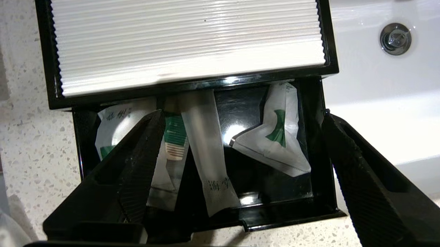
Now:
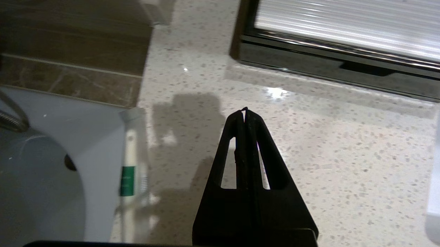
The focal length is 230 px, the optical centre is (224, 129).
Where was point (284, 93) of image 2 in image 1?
hidden
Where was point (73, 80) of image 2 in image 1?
out of view
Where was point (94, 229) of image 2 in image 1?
out of view
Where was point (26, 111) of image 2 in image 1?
out of view
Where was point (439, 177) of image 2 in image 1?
hidden
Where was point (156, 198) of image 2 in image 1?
out of view
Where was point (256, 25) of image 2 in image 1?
[64, 94]
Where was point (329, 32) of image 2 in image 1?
[143, 75]
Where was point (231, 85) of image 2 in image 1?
hidden
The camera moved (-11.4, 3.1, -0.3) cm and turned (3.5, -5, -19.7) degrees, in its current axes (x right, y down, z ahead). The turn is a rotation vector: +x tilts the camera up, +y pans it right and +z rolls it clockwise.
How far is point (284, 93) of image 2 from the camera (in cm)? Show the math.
In image 1: hidden, so can't triangulate
Depth ~ 24.4 cm
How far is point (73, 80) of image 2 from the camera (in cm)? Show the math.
In image 1: out of view, so can't triangulate
Depth ~ 51.5 cm
